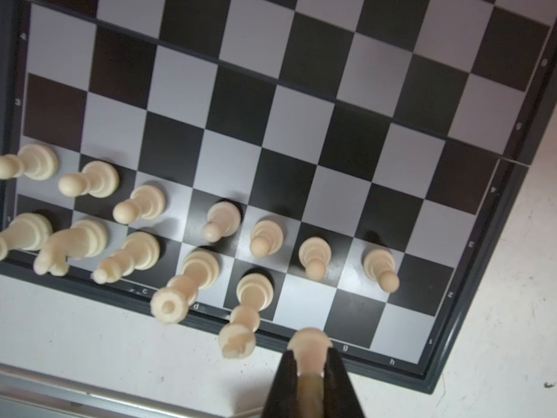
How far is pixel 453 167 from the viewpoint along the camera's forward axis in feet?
0.433

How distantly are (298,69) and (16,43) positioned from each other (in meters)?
0.126

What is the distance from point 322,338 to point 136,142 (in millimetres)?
117

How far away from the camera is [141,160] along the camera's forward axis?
0.147 meters

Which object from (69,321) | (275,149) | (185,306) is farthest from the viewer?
(69,321)

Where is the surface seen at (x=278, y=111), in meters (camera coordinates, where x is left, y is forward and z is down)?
(-0.001, 0.135, -0.042)

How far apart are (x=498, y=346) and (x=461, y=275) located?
0.071m

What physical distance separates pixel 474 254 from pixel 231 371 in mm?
158

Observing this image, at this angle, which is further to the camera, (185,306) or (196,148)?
(196,148)

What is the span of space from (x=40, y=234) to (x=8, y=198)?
0.025 meters

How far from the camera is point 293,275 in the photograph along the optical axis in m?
0.152

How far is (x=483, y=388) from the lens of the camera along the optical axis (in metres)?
0.180

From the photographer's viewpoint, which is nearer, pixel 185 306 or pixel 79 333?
pixel 185 306

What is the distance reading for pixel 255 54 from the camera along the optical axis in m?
0.130

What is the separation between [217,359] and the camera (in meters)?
0.193

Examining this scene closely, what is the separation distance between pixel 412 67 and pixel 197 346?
0.189 metres

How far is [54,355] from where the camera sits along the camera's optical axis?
0.667 ft

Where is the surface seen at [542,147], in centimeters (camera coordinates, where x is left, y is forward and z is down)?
(-14.4, 14.4, -3.2)

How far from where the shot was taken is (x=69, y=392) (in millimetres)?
206

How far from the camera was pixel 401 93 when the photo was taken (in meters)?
0.127

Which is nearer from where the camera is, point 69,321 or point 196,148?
point 196,148

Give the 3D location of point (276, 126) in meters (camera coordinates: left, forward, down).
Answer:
(0.000, 0.136, -0.036)

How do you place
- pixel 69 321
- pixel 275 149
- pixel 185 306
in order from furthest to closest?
pixel 69 321, pixel 275 149, pixel 185 306
